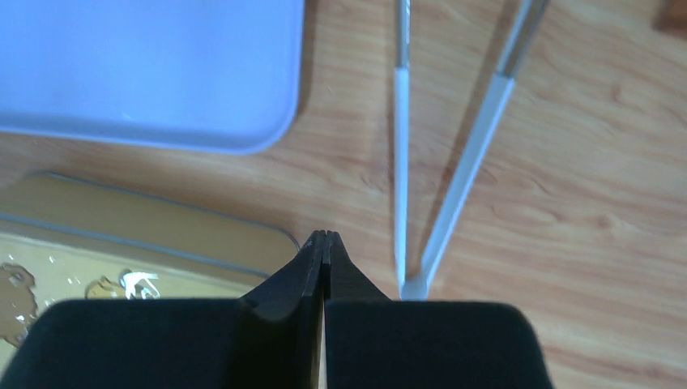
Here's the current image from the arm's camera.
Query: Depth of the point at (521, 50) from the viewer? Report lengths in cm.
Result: I'd say 18.2 centimeters.
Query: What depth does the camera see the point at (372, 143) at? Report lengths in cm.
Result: 20.3 centimeters or so.
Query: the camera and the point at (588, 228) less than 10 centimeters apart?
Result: Nope
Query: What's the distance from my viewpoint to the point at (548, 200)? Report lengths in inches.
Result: Close to 8.6 inches.
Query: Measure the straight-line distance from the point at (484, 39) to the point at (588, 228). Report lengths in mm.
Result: The distance is about 142 millimeters.
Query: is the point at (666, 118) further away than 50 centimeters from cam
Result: Nope
